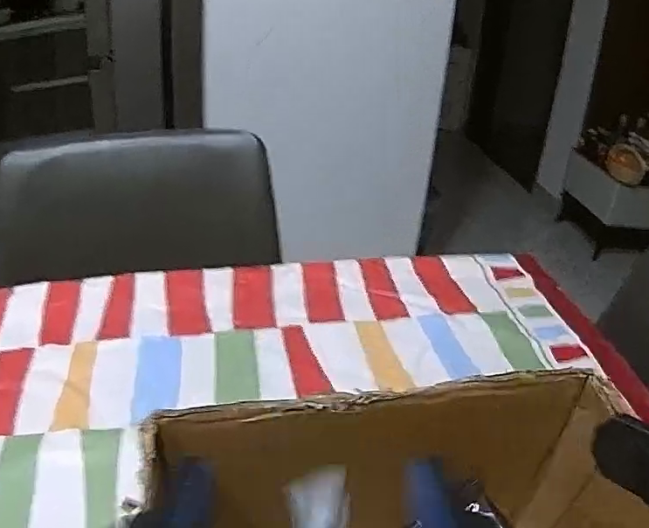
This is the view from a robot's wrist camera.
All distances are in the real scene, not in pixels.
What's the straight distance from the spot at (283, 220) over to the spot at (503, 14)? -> about 2.46 m
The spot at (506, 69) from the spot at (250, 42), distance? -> about 2.35 m
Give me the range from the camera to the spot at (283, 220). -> about 1.46 m
